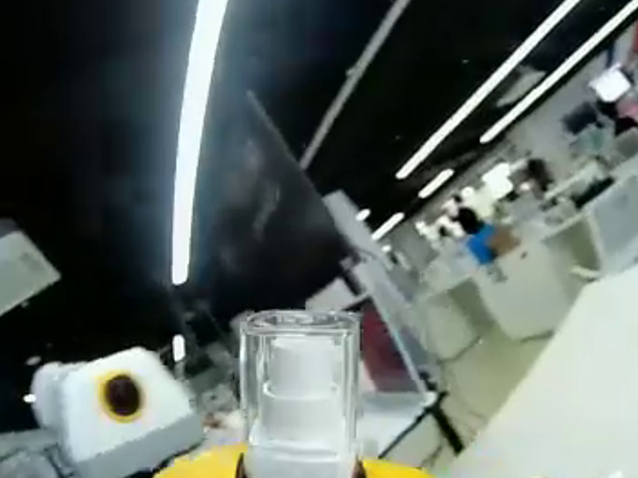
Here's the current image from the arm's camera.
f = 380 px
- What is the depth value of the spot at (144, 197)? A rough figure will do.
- 297 cm
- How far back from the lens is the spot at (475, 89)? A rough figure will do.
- 476 cm
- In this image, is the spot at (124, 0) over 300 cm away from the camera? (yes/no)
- no
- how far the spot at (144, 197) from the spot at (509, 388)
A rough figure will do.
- 316 cm
